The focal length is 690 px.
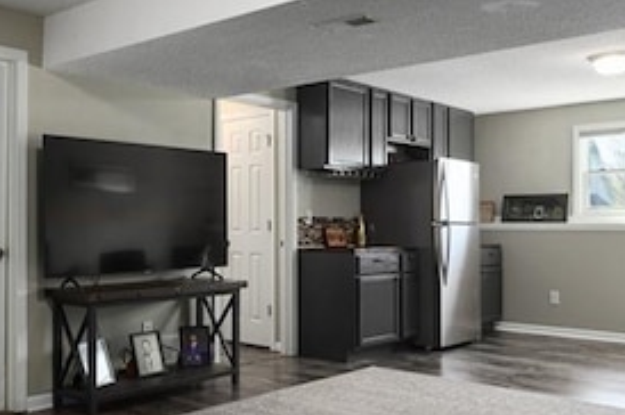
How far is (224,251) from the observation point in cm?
503

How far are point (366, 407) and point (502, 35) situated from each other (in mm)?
2233

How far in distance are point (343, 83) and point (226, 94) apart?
1264 millimetres

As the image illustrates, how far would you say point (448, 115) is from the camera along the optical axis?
24.1 ft

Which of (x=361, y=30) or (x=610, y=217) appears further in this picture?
(x=610, y=217)

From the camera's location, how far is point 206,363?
4714mm

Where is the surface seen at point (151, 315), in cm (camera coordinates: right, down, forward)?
(-112, 75, 474)

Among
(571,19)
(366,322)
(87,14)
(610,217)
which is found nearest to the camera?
(571,19)

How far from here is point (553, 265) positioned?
23.4ft

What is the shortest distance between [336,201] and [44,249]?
122 inches

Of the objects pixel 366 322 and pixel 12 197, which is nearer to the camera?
pixel 12 197

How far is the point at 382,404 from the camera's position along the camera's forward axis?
4179 mm

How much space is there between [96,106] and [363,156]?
8.12 feet

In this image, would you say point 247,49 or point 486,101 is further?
point 486,101

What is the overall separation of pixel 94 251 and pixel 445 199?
3.31 meters

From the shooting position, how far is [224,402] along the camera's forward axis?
4.27 metres

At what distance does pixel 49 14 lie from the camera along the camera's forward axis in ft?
13.9

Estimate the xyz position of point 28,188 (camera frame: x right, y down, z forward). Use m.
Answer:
(-1.73, -0.12, 4.13)

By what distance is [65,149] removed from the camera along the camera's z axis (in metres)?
4.12

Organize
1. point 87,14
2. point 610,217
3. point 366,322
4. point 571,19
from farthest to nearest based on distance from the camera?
point 610,217
point 366,322
point 87,14
point 571,19

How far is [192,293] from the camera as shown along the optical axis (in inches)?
173

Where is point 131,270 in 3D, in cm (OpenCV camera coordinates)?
(-119, 41, 445)

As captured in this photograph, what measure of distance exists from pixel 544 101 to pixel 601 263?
1.69m
